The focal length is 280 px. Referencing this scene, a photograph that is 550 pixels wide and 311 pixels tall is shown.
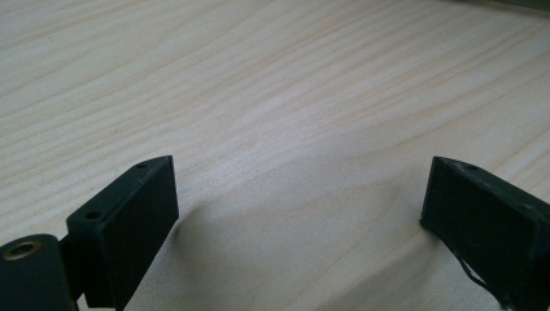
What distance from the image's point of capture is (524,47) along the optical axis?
5.27 inches

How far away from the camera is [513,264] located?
6.1cm

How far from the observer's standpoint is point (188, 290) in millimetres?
92

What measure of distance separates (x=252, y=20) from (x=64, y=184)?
11.9 centimetres

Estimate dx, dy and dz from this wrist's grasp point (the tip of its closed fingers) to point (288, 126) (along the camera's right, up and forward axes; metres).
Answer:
(-0.004, 0.020, 0.006)

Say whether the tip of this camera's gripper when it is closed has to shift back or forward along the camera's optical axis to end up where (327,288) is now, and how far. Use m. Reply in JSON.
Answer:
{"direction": "back", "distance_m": 0.023}

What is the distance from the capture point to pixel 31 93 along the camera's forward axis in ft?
0.443

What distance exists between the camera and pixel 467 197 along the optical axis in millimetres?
72

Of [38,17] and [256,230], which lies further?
[38,17]

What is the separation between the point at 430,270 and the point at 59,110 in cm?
16.6

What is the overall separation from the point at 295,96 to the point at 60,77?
4.62 inches

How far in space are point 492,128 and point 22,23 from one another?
9.72 inches

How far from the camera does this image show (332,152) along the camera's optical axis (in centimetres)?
11.3

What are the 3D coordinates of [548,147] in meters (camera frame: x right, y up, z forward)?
(0.107, 0.003, 0.109)

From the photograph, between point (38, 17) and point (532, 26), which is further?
point (38, 17)

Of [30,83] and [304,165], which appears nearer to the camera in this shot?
[304,165]

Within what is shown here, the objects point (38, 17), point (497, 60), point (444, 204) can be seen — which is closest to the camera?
point (444, 204)

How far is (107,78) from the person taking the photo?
0.137 meters

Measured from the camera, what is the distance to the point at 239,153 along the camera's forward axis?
114 mm

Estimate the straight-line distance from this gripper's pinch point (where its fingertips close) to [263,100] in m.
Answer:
0.038

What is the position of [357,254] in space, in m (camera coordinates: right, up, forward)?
(0.028, -0.033, 0.094)

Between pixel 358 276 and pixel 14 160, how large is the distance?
0.475 ft

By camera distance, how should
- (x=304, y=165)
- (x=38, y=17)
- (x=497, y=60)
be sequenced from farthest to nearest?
(x=38, y=17)
(x=497, y=60)
(x=304, y=165)

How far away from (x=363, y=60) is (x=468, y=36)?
0.056m

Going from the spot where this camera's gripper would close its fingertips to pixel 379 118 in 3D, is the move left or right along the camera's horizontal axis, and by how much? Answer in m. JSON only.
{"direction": "right", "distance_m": 0.035}

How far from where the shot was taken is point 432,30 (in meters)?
0.142

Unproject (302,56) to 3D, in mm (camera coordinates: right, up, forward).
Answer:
(14, 49, 138)
